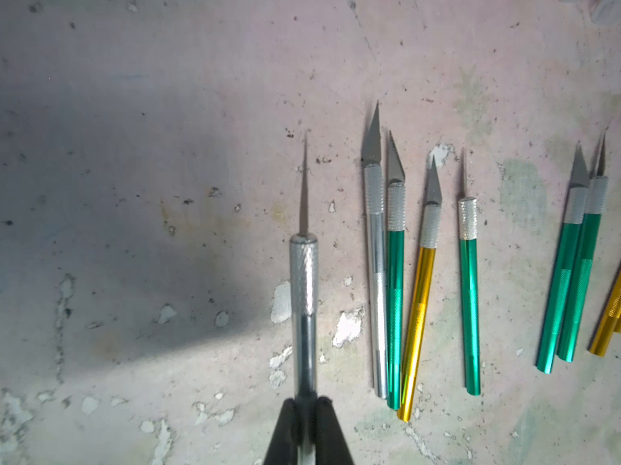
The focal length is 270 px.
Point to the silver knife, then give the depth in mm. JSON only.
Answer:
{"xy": [303, 284], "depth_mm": 83}

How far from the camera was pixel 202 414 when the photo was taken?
0.12 m

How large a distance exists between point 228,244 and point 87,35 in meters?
0.08

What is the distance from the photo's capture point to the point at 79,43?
9.3cm

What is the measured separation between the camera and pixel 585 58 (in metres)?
0.15

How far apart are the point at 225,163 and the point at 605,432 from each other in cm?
34.6

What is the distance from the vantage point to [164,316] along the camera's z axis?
0.11 meters

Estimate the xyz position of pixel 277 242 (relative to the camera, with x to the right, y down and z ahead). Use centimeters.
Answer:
(-1.5, 0.5, 12.0)

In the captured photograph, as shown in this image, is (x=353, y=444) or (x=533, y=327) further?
(x=533, y=327)

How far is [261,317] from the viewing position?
4.83 inches

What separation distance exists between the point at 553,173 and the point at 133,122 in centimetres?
21.4

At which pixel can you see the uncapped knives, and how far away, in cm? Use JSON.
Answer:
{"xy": [420, 292], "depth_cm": 14.0}

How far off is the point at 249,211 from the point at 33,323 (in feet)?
0.29

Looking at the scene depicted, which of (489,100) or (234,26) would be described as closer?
(234,26)

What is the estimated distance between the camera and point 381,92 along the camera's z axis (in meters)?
0.12

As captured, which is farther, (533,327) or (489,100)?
(533,327)

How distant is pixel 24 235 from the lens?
0.10 m

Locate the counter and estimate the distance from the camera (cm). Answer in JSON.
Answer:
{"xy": [97, 159], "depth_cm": 9.8}

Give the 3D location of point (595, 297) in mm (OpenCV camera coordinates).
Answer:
(198, 43, 187)

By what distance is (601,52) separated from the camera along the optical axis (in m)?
0.16
